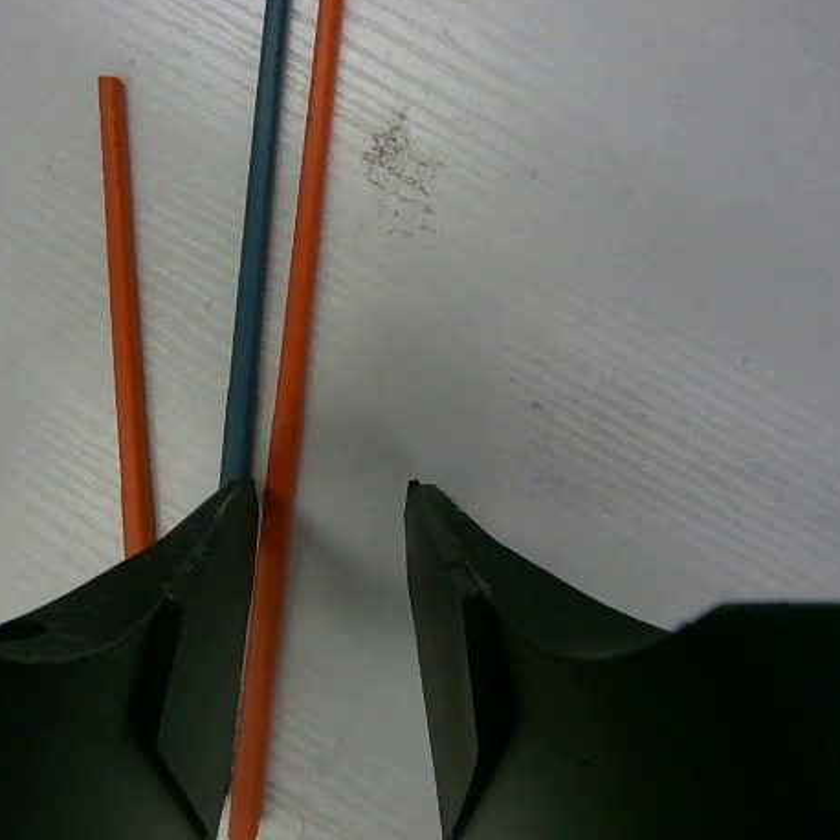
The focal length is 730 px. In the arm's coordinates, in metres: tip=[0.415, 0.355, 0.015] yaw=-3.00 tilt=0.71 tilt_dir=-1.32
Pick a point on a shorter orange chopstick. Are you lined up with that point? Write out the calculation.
Shorter orange chopstick: pixel (120, 309)
Spot straight below the gripper: (330, 489)
Error right in the image ≈ -0.043 m
Error up in the image ≈ 0.039 m
Image right, in the arm's axes = (cos(yaw), sin(yaw)) = (cos(-3.00), sin(-3.00)) = (-0.990, -0.141)
Image up, in the arm's axes = (-sin(yaw), cos(yaw)) = (0.141, -0.990)
Move = error right · image right + error up · image up = -0.043 · (-0.990, -0.141) + 0.039 · (0.141, -0.990) = (0.048, -0.033) m
Target = tip + move = (0.415, 0.355) + (0.048, -0.033) = (0.463, 0.322) m
Distance to move = √(0.048² + (-0.033)²) = 0.058 m
Lined up (within 0.02 m)? 0.058 ≥ 0.02, so no
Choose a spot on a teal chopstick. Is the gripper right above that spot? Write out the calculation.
Teal chopstick: pixel (257, 237)
Spot straight below the gripper: (330, 489)
Error right in the image ≈ -0.014 m
Error up in the image ≈ 0.053 m
Image right, in the arm's axes = (cos(yaw), sin(yaw)) = (cos(-3.00), sin(-3.00)) = (-0.990, -0.141)
Image up, in the arm's axes = (-sin(yaw), cos(yaw)) = (0.141, -0.990)
Move = error right · image right + error up · image up = -0.014 · (-0.990, -0.141) + 0.053 · (0.141, -0.990) = (0.021, -0.050) m
Target = tip + move = (0.415, 0.355) + (0.021, -0.050) = (0.436, 0.305) m
Distance to move = √(0.021² + (-0.050)²) = 0.054 m
Lined up (within 0.02 m)? 0.054 ≥ 0.02, so no
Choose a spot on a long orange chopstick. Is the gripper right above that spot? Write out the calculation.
Long orange chopstick: pixel (298, 290)
Spot straight below the gripper: (330, 489)
Error right in the image ≈ -0.006 m
Error up in the image ≈ 0.042 m
Image right, in the arm's axes = (cos(yaw), sin(yaw)) = (cos(-3.00), sin(-3.00)) = (-0.990, -0.141)
Image up, in the arm's axes = (-sin(yaw), cos(yaw)) = (0.141, -0.990)
Move = error right · image right + error up · image up = -0.006 · (-0.990, -0.141) + 0.042 · (0.141, -0.990) = (0.012, -0.041) m
Target = tip + move = (0.415, 0.355) + (0.012, -0.041) = (0.427, 0.314) m
Distance to move = √(0.012² + (-0.041)²) = 0.043 m
Lined up (within 0.02 m)? 0.043 ≥ 0.02, so no
